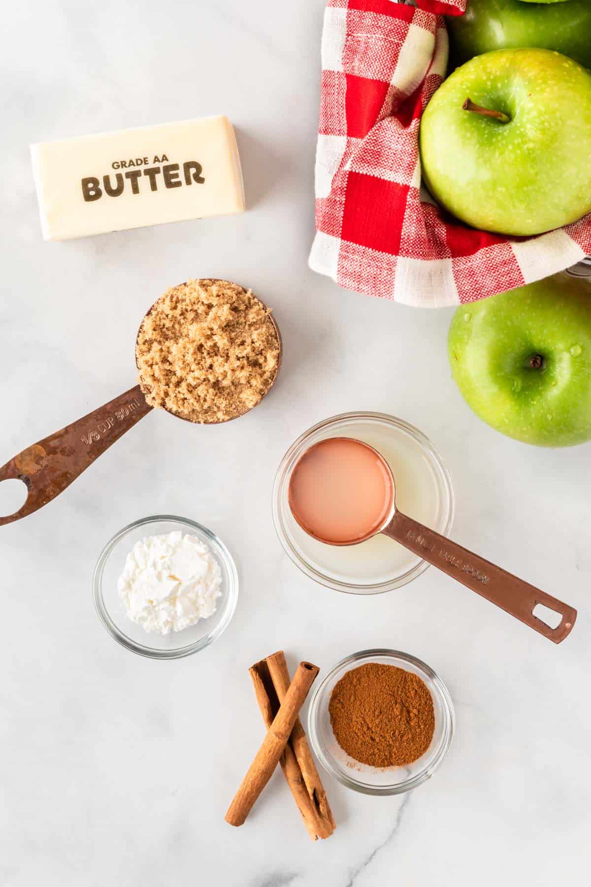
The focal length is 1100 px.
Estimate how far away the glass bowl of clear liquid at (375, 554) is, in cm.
45.6
